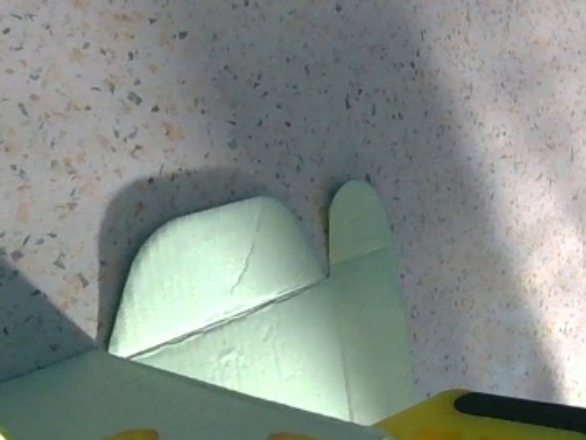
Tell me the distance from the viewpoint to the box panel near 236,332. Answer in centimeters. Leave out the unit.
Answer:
21.8
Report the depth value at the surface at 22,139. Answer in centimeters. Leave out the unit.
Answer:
16.4
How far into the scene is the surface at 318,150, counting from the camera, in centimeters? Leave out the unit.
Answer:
24.7
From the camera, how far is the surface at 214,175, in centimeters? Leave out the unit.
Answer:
21.1
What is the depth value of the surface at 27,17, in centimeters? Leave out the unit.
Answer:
16.5
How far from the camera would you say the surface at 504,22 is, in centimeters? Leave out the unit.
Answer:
34.7
